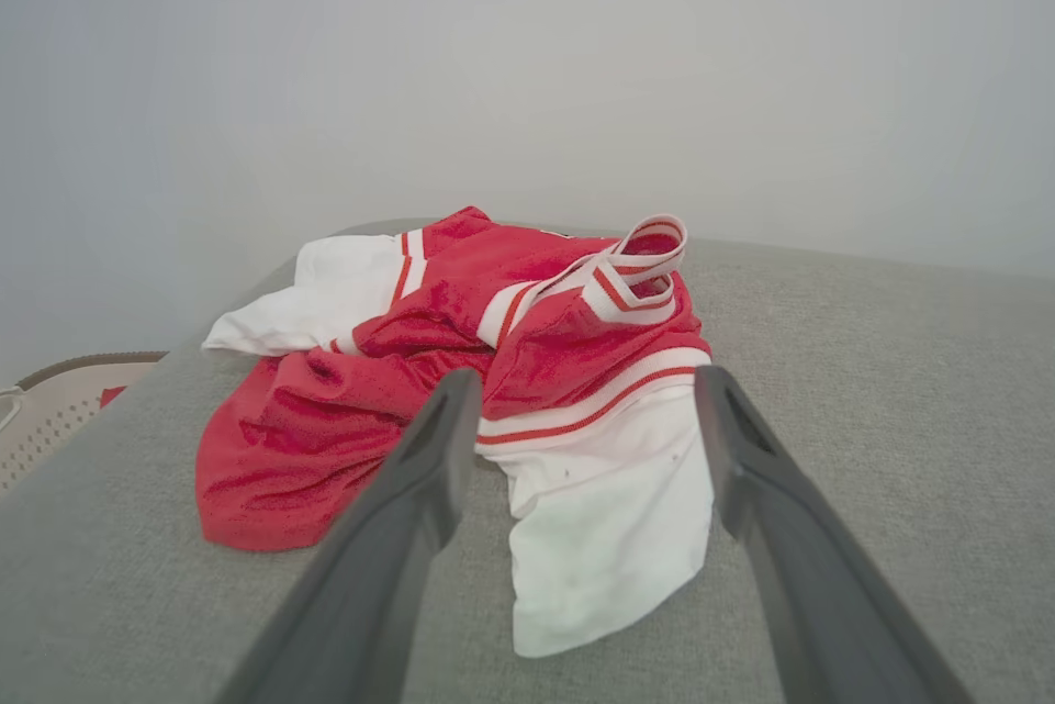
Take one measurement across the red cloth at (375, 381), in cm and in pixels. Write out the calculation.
True size ≈ 21.8 cm
Edges: (197, 468), (683, 233)
Apparent size = √((683 - 197)² + (468 - 233)²) = 540 px
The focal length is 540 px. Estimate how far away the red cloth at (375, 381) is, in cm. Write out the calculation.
Depth = focal length × true size / apparent size = 540 × 21.8 / 540 = 21.8 cm
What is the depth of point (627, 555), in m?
0.18
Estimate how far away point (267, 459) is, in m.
0.20
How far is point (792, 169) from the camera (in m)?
0.60
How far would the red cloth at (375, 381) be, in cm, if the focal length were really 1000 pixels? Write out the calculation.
Depth = focal length × true size / apparent size = 1000 × 21.8 / 540 = 40.4 cm
